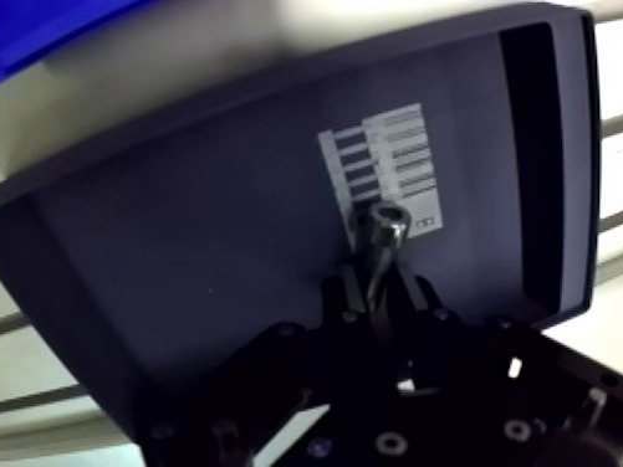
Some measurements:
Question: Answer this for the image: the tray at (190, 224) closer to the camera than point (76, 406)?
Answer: yes

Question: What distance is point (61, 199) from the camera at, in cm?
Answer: Somewhere near 15.3 centimeters.

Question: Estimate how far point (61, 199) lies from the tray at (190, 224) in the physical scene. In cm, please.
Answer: Somewhere around 4.8 centimeters.

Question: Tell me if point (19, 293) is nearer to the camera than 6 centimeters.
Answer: no

